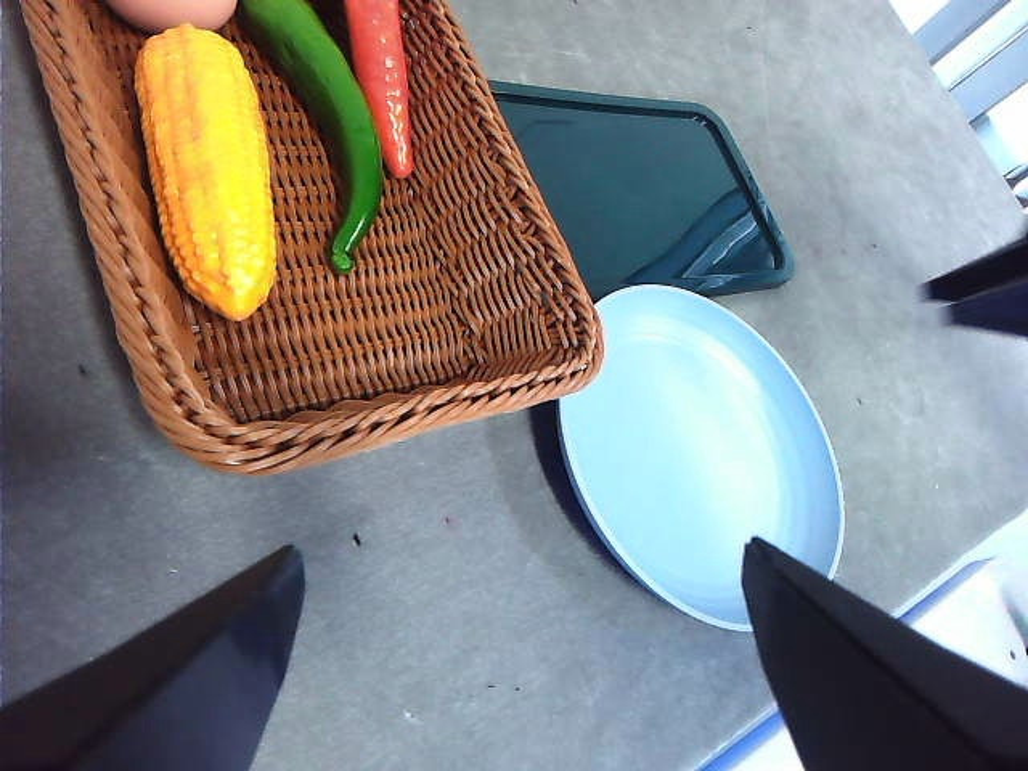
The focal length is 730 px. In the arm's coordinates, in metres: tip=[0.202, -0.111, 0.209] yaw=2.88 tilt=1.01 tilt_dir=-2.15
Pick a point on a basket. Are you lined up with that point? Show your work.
Basket: pixel (402, 344)
Where the gripper would land if it went straight down: (293, 726)
Offset right in the image ≈ 0.019 m
Offset up in the image ≈ 0.166 m
Image right, in the arm's axes = (cos(yaw), sin(yaw)) = (cos(2.88), sin(2.88)) = (-0.966, 0.259)
Image up, in the arm's axes = (-sin(yaw), cos(yaw)) = (-0.259, -0.966)
Move = offset right × image right + offset up × image up = 0.019 × (-0.966, 0.259) + 0.166 × (-0.259, -0.966) = (-0.061, -0.155) m
Target = tip + move = (0.202, -0.111) + (-0.061, -0.155) = (0.141, -0.266) m
Length of the move = √((-0.061)² + (-0.155)²) = 0.167 m
Lined up (within 0.02 m)? 0.167 ≥ 0.02, so no
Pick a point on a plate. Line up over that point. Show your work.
Plate: pixel (705, 448)
Where the gripper would land if it went straight down: (293, 726)
Offset right in the image ≈ 0.213 m
Offset up in the image ≈ 0.164 m
Image right, in the arm's axes = (cos(yaw), sin(yaw)) = (cos(2.88), sin(2.88)) = (-0.966, 0.259)
Image up, in the arm's axes = (-sin(yaw), cos(yaw)) = (-0.259, -0.966)
Move = offset right × image right + offset up × image up = 0.213 × (-0.966, 0.259) + 0.164 × (-0.259, -0.966) = (-0.248, -0.103) m
Target = tip + move = (0.202, -0.111) + (-0.248, -0.103) = (-0.046, -0.214) m
Length of the move = √((-0.248)² + (-0.103)²) = 0.269 m
Lined up before moving (within 0.02 m)? 0.269 ≥ 0.02, so no
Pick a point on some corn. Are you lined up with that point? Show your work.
Corn: pixel (208, 164)
Where the gripper would land if it went straight down: (293, 726)
Offset right in the image ≈ -0.079 m
Offset up in the image ≈ 0.184 m
Image right, in the arm's axes = (cos(yaw), sin(yaw)) = (cos(2.88), sin(2.88)) = (-0.966, 0.259)
Image up, in the arm's axes = (-sin(yaw), cos(yaw)) = (-0.259, -0.966)
Move = offset right × image right + offset up × image up = -0.079 × (-0.966, 0.259) + 0.184 × (-0.259, -0.966) = (0.029, -0.198) m
Target = tip + move = (0.202, -0.111) + (0.029, -0.198) = (0.231, -0.309) m
Length of the move = √(0.029² + (-0.198)²) = 0.200 m
Lined up (within 0.02 m)? 0.200 ≥ 0.02, so no
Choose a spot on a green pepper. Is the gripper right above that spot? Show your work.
Green pepper: pixel (331, 113)
Where the gripper would land if it went straight down: (293, 726)
Offset right in the image ≈ -0.038 m, after correcting for the viewing angle (in raw pixels, the point is right of the landing spot)
Offset up in the image ≈ 0.265 m
Image right, in the arm's axes = (cos(yaw), sin(yaw)) = (cos(2.88), sin(2.88)) = (-0.966, 0.259)
Image up, in the arm's axes = (-sin(yaw), cos(yaw)) = (-0.259, -0.966)
Move = offset right × image right + offset up × image up = -0.038 × (-0.966, 0.259) + 0.265 × (-0.259, -0.966) = (-0.032, -0.266) m
Target = tip + move = (0.202, -0.111) + (-0.032, -0.266) = (0.170, -0.377) m
Length of the move = √((-0.032)² + (-0.266)²) = 0.268 m
Lined up (within 0.02 m)? 0.268 ≥ 0.02, so no
